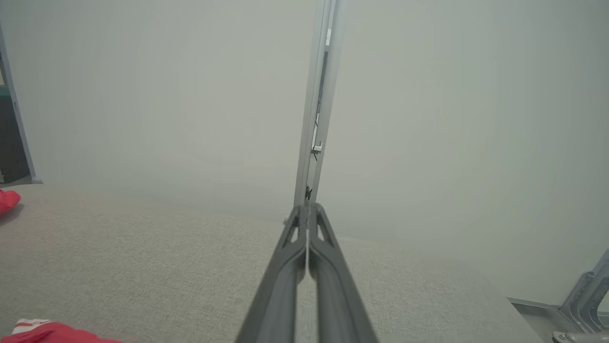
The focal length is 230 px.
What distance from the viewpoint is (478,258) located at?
0.75 m

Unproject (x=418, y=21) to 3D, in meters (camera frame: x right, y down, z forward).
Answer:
(0.282, -0.418, 0.567)

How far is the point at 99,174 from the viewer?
799 mm

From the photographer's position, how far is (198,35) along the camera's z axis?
0.63 meters

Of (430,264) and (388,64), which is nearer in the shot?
(430,264)

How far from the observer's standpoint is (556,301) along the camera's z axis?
0.76 m

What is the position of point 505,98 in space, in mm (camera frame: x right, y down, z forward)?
(525, -239, 595)

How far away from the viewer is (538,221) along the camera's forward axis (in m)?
0.69

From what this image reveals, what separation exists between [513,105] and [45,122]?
1434 mm

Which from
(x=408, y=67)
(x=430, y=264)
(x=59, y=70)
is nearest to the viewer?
(x=430, y=264)

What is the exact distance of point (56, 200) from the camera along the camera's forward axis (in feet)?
1.47

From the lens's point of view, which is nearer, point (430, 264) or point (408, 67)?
point (430, 264)

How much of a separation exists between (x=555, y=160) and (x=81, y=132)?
1450 millimetres

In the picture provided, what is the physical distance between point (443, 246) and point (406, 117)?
43.1 cm

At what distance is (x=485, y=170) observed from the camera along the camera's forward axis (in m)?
0.66

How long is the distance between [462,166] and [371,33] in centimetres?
44.1

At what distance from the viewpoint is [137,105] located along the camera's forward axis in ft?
2.32

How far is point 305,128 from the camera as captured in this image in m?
0.69

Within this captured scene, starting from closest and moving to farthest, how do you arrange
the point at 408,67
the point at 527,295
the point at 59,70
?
the point at 408,67 → the point at 59,70 → the point at 527,295

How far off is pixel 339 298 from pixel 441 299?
13.83 inches

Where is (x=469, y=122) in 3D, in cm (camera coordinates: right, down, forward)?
(44.7, -18.4, 62.5)

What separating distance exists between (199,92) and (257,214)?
1.341 feet

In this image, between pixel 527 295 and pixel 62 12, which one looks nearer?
pixel 62 12
